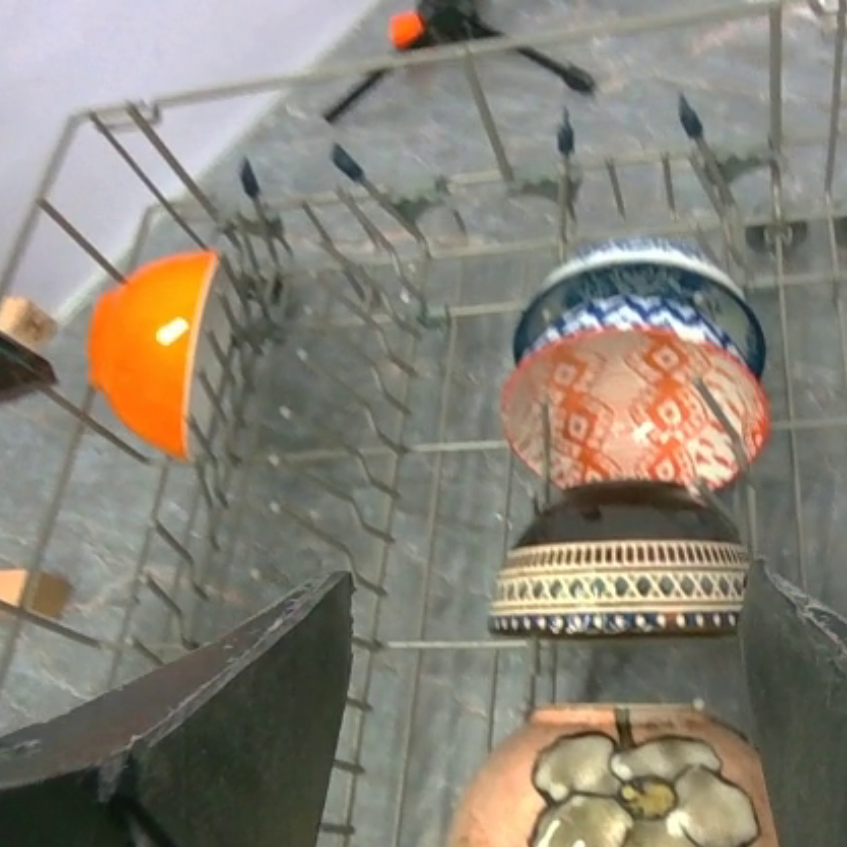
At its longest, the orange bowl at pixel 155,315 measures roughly 92 mm.
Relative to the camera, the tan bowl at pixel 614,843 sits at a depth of 261 mm.
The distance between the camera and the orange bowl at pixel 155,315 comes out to 431 mm.
